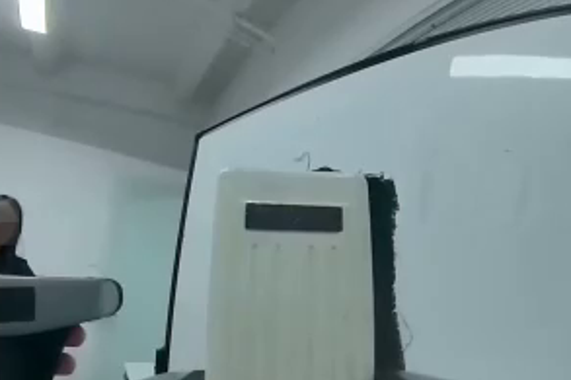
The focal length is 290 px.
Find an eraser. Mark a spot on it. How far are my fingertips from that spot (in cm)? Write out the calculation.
Where the fingertips would meet: at (270, 369), depth ≈ 10.7 cm
Eraser: at (283, 320), depth ≈ 8.9 cm
Ahead = object depth − fingertip depth = 8.9 − 10.7 = -1.8 cm
Right of the fingertips ≈ 0.5 cm
Down from the fingertips ≈ -2.5 cm
Straight-line distance = √(ahead² + right² + down²) = √((-1.8)² + 0.5² + (-2.5)²) = 3.1 cm
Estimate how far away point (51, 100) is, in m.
2.170
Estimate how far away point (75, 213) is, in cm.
220.4
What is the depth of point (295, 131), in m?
0.552
